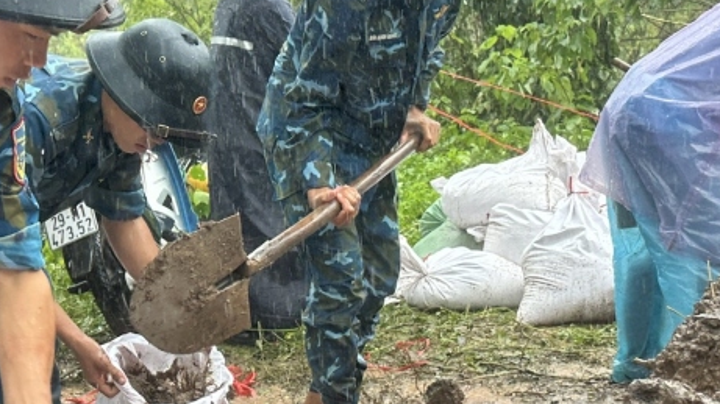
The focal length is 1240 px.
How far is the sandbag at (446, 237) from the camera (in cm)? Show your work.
Endpoints: (412, 247), (473, 236)
True size ≈ 33.7 cm
Size in the image = √((473 - 412)² + (247 - 236)²) = 62 px
Distance from the camera = focal length · true size / size in the image = 1240 · 33.7 / 62 = 674.0 cm
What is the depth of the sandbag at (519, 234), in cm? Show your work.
Endpoints: (489, 213), (546, 225)
True size ≈ 29.1 cm
Size in the image = √((546 - 489)² + (225 - 213)²) = 58 px
Distance from the camera = focal length · true size / size in the image = 1240 · 29.1 / 58 = 622.1 cm
